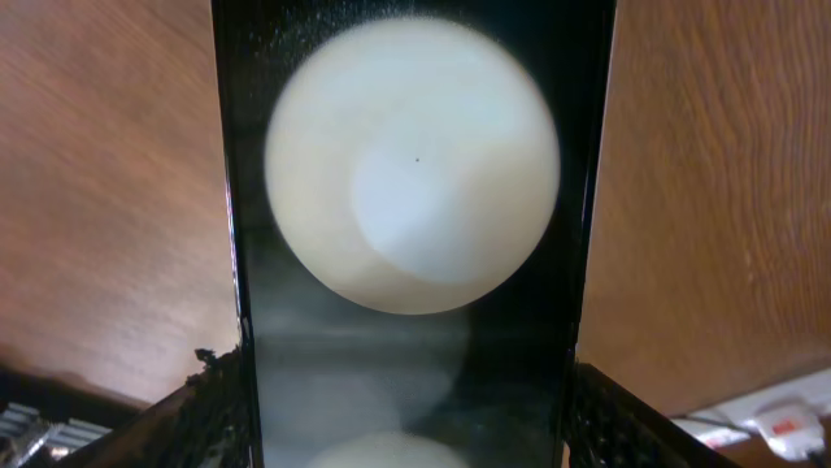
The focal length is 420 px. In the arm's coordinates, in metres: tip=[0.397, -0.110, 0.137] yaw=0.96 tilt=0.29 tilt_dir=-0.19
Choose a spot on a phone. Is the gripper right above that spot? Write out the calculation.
Phone: at (431, 389)
Where the gripper would land: (411, 384)
Gap right in the image ≈ 0.004 m
Gap up in the image ≈ 0.005 m
Image right, in the arm's axes = (cos(yaw), sin(yaw)) = (cos(0.96), sin(0.96)) = (0.574, 0.819)
Image up, in the arm's axes = (-sin(yaw), cos(yaw)) = (-0.819, 0.574)
Move = gap right * image right + gap up * image up = 0.004 * (0.574, 0.819) + 0.005 * (-0.819, 0.574) = (-0.002, 0.006) m
Target = tip + move = (0.397, -0.110) + (-0.002, 0.006) = (0.395, -0.104) m
Distance to move = sqrt((-0.002)^2 + 0.006^2) = 0.006 m
Lined up (within 0.02 m)? 0.006 < 0.02, so yes
